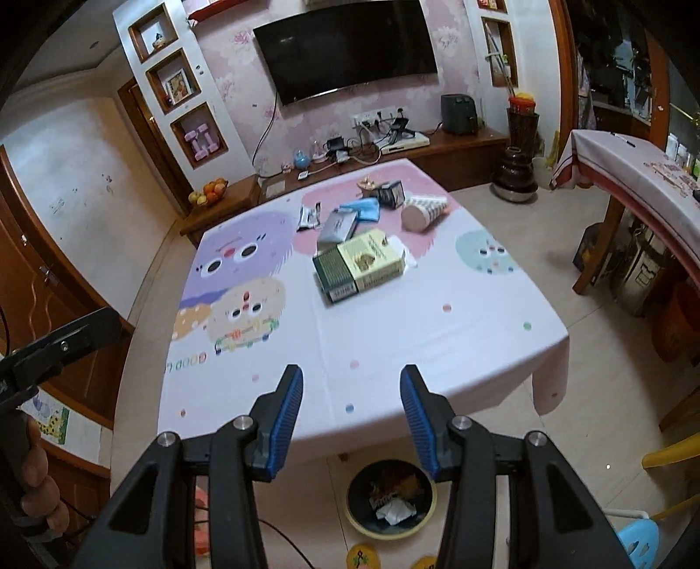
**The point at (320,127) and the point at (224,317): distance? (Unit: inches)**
About 62.0 inches apart.

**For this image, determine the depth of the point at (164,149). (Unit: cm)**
Roughly 221.3 centimetres from the viewpoint.

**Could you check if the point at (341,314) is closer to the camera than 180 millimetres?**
No

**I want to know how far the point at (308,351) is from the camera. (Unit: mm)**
Estimated at 366 millimetres.

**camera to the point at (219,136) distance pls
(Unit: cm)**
Estimated at 131.8 centimetres.

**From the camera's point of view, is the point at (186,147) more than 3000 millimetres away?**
No

